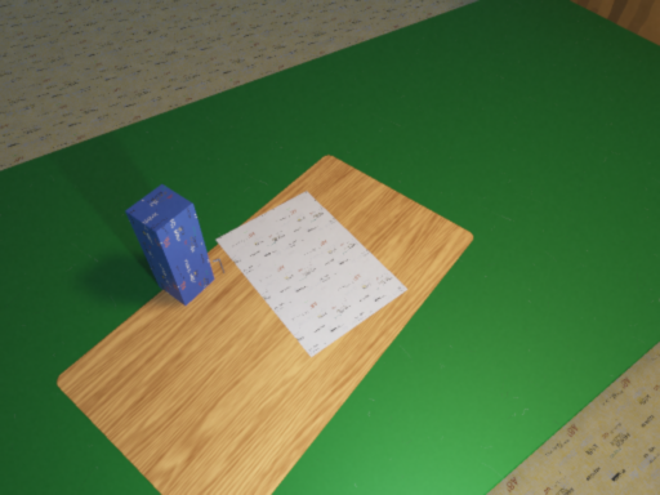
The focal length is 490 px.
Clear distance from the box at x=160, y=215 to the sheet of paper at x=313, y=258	4.7 cm
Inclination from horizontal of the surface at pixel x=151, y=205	0°
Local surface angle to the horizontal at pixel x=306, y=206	0°
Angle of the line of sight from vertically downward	38°
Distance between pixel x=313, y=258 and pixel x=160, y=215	29.9 cm
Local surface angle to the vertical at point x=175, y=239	0°
